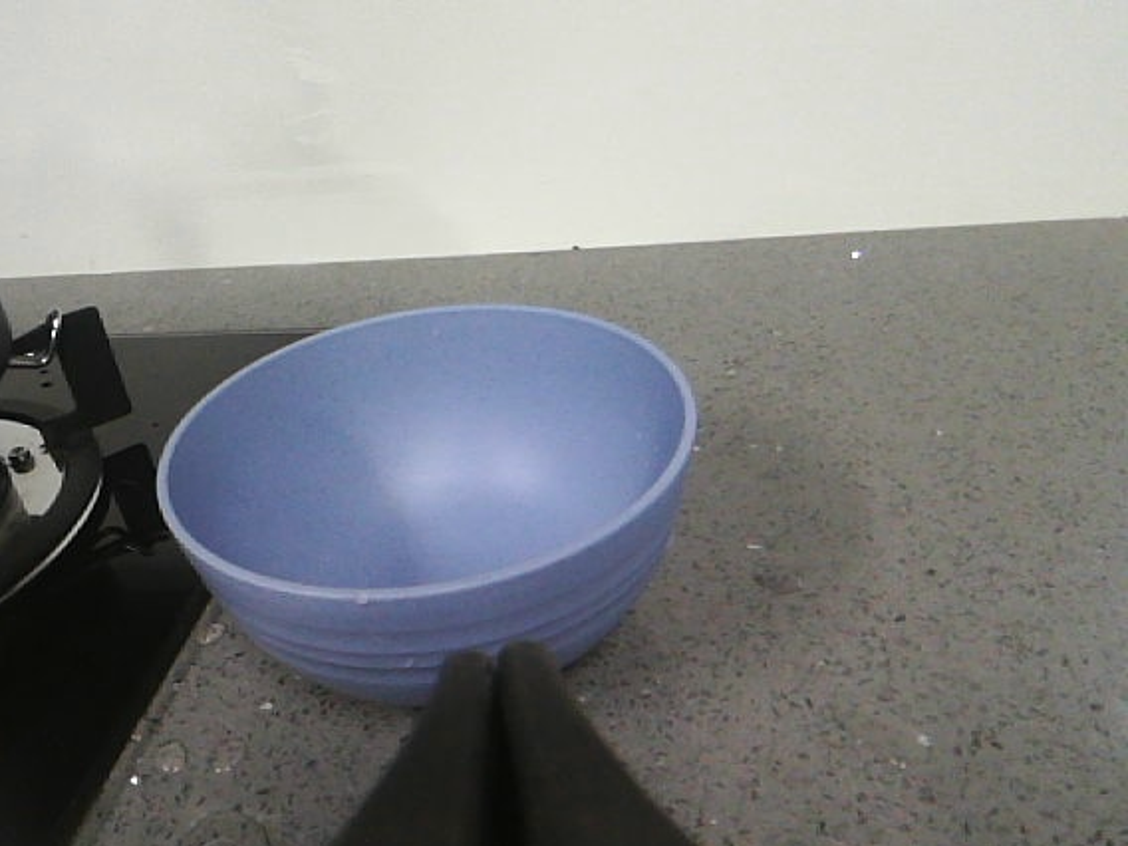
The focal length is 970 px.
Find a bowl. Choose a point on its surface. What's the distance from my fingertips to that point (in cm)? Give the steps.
Where the fingertips would meet: pixel (505, 720), depth ≈ 11.7 cm
Bowl: pixel (435, 499), depth ≈ 34.2 cm
Ahead = object depth - fingertip depth = 34.2 - 11.7 = 22.5 cm
Right of the fingertips ≈ -2.3 cm
Down from the fingertips ≈ -1.7 cm
Straight-line distance = sqrt(ahead^2 + right^2 + down^2) = sqrt(22.5^2 + (-2.3)^2 + (-1.7)^2) = 22.7 cm
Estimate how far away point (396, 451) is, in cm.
34.5
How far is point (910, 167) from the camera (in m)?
0.534
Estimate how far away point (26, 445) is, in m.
0.400
